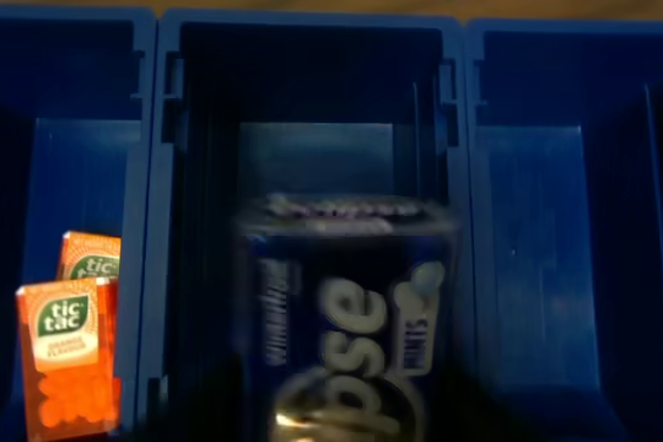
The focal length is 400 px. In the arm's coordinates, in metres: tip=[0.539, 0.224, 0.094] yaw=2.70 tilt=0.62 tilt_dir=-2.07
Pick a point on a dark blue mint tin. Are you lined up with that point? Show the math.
Dark blue mint tin: at (345, 321)
Spot straight below the gripper: (343, 348)
Error right in the picture ≈ -0.001 m
Error up in the picture ≈ 0.009 m
Picture right, in the arm's axes = (cos(yaw), sin(yaw)) = (cos(2.70), sin(2.70)) = (-0.904, 0.427)
Picture up, in the arm's axes = (-sin(yaw), cos(yaw)) = (-0.427, -0.904)
Move = error right × picture right + error up × picture up = -0.001 × (-0.904, 0.427) + 0.009 × (-0.427, -0.904) = (-0.003, -0.009) m
Target = tip + move = (0.539, 0.224) + (-0.003, -0.009) = (0.536, 0.215) m
Distance to move = √((-0.003)² + (-0.009)²) = 0.009 m
Lined up (within 0.02 m)? 0.009 < 0.02, so yes
